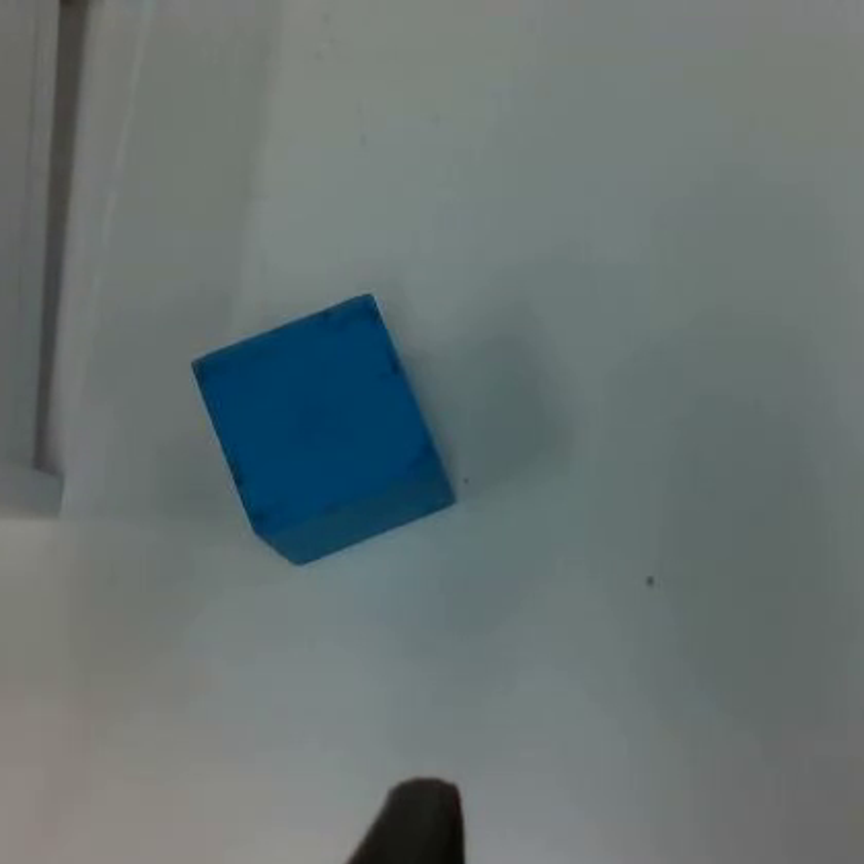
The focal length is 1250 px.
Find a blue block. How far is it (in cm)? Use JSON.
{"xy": [319, 424], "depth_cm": 31.2}
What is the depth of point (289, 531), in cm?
31.2
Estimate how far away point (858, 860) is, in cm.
33.3
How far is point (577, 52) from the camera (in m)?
0.390
